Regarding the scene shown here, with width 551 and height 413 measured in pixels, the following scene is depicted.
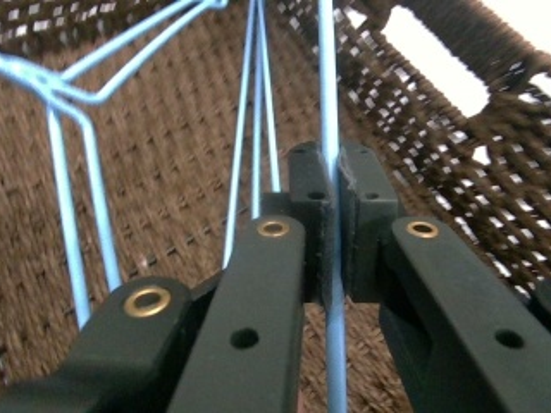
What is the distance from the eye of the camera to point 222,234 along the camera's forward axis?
21.6 cm

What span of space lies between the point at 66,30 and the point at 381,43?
215 mm

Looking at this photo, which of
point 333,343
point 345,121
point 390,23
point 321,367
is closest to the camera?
point 333,343

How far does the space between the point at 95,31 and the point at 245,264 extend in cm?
27.2

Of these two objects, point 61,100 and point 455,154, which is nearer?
point 61,100

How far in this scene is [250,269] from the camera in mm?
68

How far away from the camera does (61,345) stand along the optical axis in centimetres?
18.2

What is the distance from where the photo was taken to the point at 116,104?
248mm

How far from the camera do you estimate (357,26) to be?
9.18 inches

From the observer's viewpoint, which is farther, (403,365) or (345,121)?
(345,121)

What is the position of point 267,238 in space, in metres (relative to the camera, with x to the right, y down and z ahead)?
(-0.001, 0.006, 0.076)

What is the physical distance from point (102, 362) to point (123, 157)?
0.646 feet

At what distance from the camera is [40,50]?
0.853ft

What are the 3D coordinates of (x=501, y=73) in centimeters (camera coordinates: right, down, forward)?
(10.8, -6.4, 16.9)

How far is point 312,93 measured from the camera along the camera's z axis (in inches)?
10.68

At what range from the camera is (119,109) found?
24.6 centimetres

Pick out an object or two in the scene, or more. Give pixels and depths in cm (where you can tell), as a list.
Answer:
- basket (160, 172): 22.9 cm
- clothes hanger (329, 104)

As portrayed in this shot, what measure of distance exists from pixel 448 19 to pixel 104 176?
0.675 ft
